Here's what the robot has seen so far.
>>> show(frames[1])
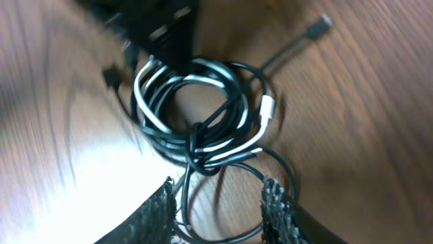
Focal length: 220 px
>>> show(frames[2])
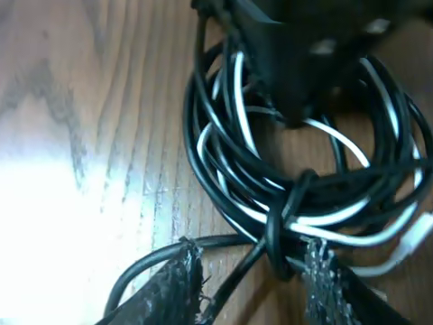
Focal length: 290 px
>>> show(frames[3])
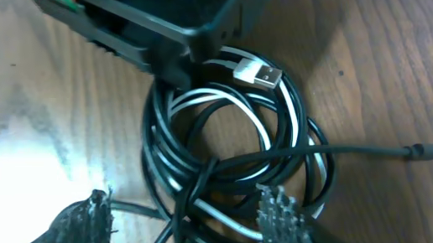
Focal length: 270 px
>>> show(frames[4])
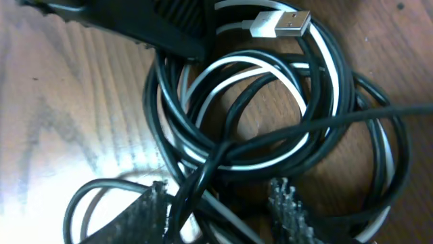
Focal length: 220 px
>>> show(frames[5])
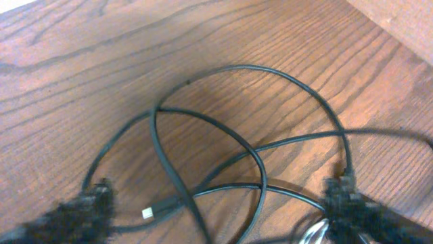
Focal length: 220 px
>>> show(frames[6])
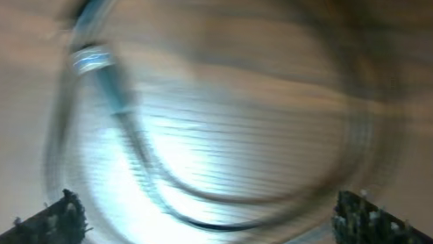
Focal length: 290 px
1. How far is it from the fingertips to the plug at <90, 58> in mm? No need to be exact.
~114 millimetres
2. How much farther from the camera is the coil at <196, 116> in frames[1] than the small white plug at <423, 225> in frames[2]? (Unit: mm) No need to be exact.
82 millimetres
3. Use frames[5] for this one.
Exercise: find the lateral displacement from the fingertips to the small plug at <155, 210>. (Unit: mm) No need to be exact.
47 millimetres to the left
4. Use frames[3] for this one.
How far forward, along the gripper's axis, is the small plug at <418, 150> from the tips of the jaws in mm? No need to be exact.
~75 millimetres
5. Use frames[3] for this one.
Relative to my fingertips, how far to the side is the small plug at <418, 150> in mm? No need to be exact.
149 millimetres to the right
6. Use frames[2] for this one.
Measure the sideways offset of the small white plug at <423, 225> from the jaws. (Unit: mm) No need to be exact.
82 millimetres to the right
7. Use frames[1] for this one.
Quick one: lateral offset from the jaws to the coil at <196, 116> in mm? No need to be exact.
19 millimetres to the left
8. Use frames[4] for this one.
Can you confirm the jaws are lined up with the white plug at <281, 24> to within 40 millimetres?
Nope
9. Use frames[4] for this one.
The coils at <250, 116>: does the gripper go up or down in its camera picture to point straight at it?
Up
